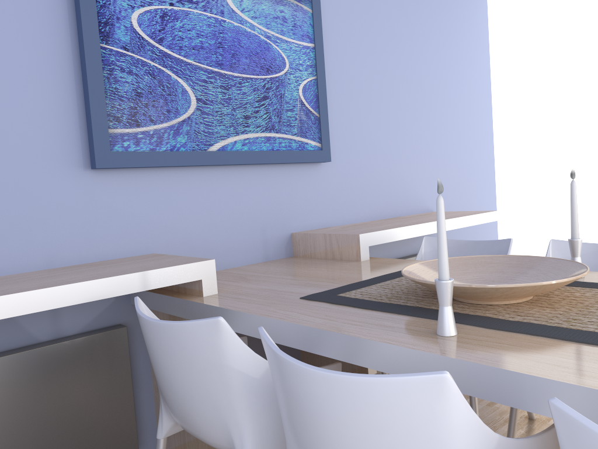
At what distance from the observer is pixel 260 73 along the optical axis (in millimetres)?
2436

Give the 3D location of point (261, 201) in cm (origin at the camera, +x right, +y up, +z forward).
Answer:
(-18, 11, 253)

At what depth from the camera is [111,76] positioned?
6.43 ft

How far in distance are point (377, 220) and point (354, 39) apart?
1.06m

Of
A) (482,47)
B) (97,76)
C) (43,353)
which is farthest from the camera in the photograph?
(482,47)

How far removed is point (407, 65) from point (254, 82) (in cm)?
133

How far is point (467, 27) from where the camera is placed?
3.81m

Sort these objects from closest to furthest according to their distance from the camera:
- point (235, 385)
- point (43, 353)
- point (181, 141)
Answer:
point (235, 385)
point (43, 353)
point (181, 141)

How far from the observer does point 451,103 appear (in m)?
3.67

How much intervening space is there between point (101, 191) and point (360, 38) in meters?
1.79

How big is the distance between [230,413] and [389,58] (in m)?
2.57

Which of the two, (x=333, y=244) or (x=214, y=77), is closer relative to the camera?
(x=214, y=77)

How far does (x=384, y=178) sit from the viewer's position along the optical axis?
10.4 feet

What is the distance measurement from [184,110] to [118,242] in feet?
1.99

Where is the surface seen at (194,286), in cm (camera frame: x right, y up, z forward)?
(-37, -22, 182)

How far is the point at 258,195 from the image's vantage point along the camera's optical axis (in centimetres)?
252

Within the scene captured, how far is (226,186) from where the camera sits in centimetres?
239

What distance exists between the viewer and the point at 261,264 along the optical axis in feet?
8.07

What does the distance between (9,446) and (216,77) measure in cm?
160

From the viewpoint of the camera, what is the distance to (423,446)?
771 mm

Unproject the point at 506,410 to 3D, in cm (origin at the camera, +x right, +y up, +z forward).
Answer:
(94, -84, 234)

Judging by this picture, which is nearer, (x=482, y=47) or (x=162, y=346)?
(x=162, y=346)

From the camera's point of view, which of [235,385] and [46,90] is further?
[46,90]
